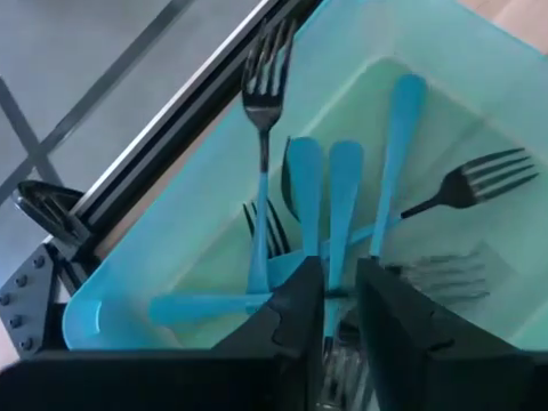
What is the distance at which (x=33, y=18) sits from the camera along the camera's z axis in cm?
175.5

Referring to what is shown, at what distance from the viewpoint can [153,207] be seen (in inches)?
7.88

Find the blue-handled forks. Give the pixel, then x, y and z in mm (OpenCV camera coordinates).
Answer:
[345,194], at (42, -6, 213)

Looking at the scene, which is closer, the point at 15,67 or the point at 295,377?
the point at 295,377

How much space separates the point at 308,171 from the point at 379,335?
0.506 ft

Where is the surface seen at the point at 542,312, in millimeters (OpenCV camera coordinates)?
(139, 55, 179)

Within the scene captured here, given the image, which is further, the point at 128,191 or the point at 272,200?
the point at 128,191

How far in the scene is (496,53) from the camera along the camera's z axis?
0.170 m

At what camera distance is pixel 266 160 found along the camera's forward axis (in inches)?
7.64

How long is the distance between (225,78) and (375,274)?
207mm

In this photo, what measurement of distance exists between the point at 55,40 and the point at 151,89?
602 mm

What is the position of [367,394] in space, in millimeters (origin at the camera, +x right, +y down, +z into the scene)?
(52, 105, 200)

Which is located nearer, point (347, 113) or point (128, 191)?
point (347, 113)

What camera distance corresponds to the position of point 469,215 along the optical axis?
0.650ft

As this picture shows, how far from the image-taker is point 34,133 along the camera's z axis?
5.397ft

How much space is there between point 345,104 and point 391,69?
35 millimetres

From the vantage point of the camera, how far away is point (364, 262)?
102mm

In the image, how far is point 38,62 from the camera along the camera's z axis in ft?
5.580
